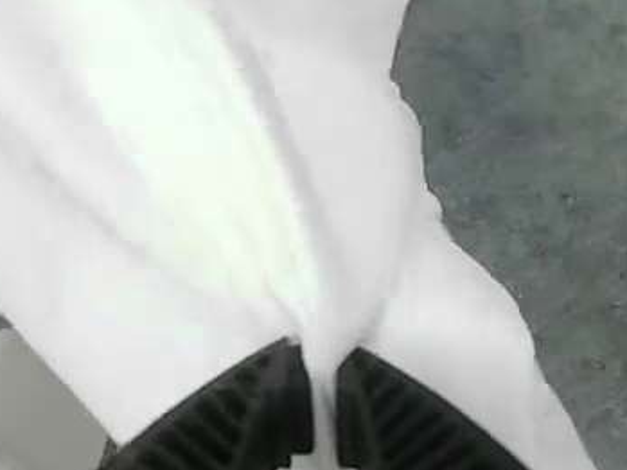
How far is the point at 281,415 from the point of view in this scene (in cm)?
11.7

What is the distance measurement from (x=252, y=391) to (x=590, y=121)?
15.0cm

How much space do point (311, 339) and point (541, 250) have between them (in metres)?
0.124

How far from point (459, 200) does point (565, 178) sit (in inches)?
1.24

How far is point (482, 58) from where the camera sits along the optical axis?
21.6 centimetres

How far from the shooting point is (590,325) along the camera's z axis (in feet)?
0.816

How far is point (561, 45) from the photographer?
0.218 metres

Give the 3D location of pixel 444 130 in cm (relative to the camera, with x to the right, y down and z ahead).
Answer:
(3.6, -2.9, 22.1)

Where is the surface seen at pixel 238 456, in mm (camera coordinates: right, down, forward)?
(-9, 28, 102)

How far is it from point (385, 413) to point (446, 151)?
127 millimetres

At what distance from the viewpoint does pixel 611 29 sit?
218mm

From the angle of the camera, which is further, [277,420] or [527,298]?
[527,298]

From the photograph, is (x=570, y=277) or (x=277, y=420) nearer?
(x=277, y=420)

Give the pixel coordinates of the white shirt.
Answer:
(162, 108)

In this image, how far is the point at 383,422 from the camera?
4.23 inches

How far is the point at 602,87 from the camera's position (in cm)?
22.3

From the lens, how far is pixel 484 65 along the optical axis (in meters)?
0.217
